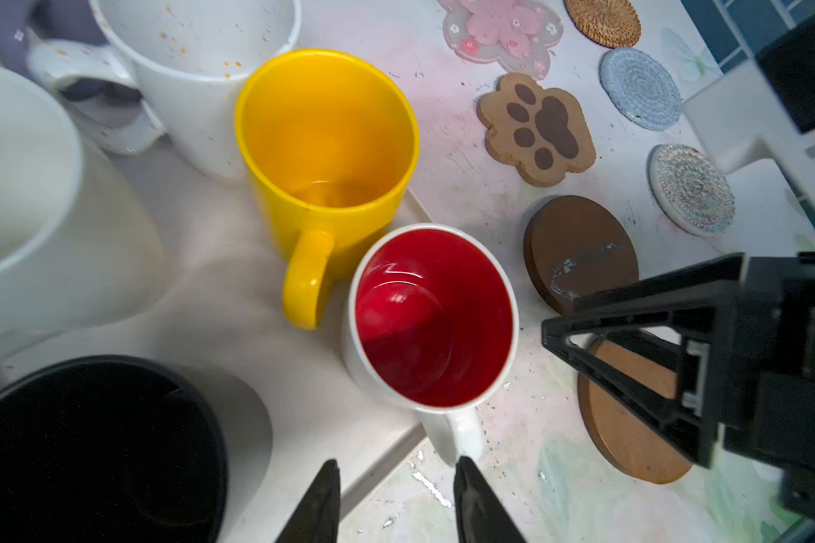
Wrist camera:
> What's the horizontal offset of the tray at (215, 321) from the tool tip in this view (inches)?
Something like 4.5 inches left.
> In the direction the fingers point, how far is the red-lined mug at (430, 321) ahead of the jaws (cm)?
The red-lined mug at (430, 321): 11.1 centimetres.
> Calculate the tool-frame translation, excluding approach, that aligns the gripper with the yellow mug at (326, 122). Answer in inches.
The sideways and vertical offset from the gripper's axis to the yellow mug at (326, 122) is 1.6 inches left and 3.4 inches up.
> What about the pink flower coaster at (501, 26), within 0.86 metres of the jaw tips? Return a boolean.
true
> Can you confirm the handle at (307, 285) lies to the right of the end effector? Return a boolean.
false
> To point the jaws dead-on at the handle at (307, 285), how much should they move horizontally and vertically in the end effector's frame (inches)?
The in-plane displacement from the gripper axis to the handle at (307, 285) amounts to 1.5 inches left and 1.1 inches up.
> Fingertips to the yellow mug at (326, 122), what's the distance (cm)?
Around 16.8 centimetres, I'd say.
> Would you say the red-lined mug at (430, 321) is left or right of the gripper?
Looks like right.
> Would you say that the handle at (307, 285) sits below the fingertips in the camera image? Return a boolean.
False.
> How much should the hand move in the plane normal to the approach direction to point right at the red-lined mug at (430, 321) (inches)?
The gripper should go 0.8 inches right and 1.0 inches down.
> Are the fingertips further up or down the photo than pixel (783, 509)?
In the photo, the fingertips appear further up.
